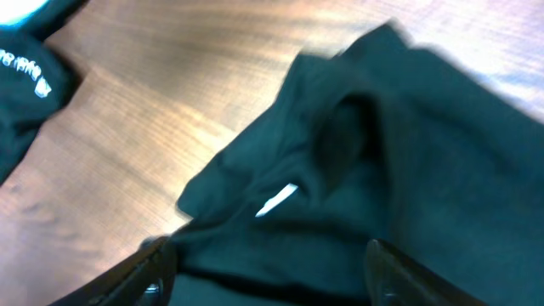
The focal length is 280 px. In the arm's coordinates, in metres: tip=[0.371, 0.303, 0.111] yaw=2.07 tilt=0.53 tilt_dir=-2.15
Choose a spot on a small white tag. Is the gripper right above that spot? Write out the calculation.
Small white tag: pixel (291, 187)
Going straight down, the gripper lands at: (311, 204)
Gap right in the picture ≈ -0.015 m
Gap up in the picture ≈ 0.013 m
Picture right, in the arm's axes = (cos(yaw), sin(yaw)) = (cos(2.07), sin(2.07)) = (-0.479, 0.878)
Picture up, in the arm's axes = (-sin(yaw), cos(yaw)) = (-0.878, -0.479)
Move = gap right * picture right + gap up * picture up = -0.015 * (-0.479, 0.878) + 0.013 * (-0.878, -0.479) = (-0.004, -0.019) m
Target = tip + move = (0.371, 0.303) + (-0.004, -0.019) = (0.367, 0.284) m
Distance to move = sqrt((-0.004)^2 + (-0.019)^2) = 0.019 m
Lined up (within 0.02 m)? 0.019 < 0.02, so yes
